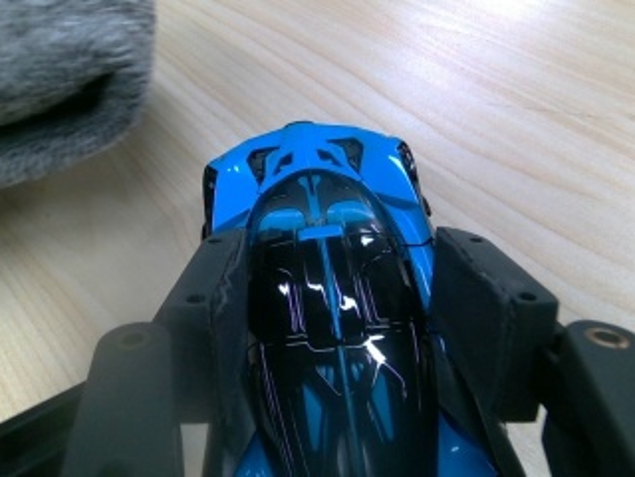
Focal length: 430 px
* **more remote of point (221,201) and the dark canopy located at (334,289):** Point (221,201)
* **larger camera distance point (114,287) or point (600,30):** Point (600,30)
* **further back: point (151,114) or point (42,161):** Point (151,114)
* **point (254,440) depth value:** 8 cm
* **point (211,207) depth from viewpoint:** 11 cm
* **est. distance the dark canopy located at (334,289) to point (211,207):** 5 cm
